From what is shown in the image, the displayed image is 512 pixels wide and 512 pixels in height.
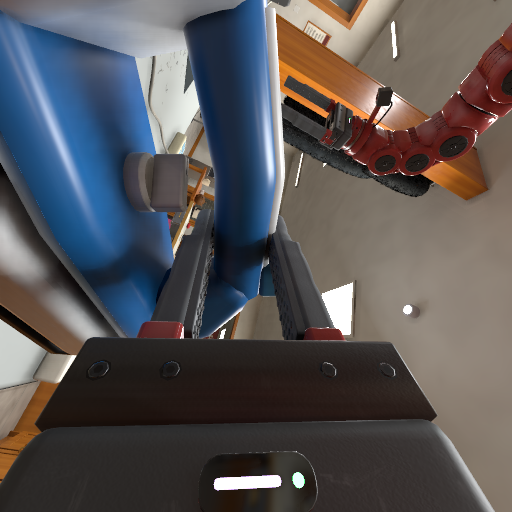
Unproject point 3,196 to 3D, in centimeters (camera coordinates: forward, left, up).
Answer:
(8.2, 8.6, 2.0)

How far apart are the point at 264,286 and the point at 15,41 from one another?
13.9cm

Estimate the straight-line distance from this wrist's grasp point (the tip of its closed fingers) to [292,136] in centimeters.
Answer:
173.7

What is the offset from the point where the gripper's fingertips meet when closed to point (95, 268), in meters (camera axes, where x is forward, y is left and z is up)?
(-0.063, 0.059, -0.028)

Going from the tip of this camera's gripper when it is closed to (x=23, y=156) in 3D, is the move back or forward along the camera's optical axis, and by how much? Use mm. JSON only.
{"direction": "back", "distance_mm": 92}

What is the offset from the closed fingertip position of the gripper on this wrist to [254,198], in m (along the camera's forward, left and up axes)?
(-0.050, -0.010, 0.005)

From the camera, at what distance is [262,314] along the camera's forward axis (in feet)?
16.209

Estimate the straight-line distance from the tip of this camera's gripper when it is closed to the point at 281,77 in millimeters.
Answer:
1572

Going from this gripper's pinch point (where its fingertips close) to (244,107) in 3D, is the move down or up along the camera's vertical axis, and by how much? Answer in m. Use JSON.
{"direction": "up", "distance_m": 0.036}

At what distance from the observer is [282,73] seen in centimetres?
135.6

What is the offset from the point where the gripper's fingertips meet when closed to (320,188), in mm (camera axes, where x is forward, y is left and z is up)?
(4356, -1220, 1243)

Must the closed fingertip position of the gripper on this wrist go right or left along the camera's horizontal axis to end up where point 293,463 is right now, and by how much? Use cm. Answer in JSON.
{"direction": "right", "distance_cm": 1.7}

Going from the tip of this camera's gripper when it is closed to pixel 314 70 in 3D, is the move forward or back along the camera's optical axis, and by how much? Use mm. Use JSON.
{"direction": "forward", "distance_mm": 1239}

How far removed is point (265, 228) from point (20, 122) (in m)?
0.098

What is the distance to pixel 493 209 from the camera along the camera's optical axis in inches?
64.12

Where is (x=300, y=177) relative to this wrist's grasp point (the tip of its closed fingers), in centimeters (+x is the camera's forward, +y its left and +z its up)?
(577.1, -110.6, 190.9)

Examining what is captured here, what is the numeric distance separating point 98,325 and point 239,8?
0.154 m

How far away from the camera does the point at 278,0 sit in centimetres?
105.0

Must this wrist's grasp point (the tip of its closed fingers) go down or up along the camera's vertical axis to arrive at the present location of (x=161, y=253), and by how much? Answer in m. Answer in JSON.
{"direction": "down", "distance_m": 0.021}

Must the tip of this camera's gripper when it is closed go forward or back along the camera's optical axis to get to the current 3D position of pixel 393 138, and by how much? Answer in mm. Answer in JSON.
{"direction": "forward", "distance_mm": 323}
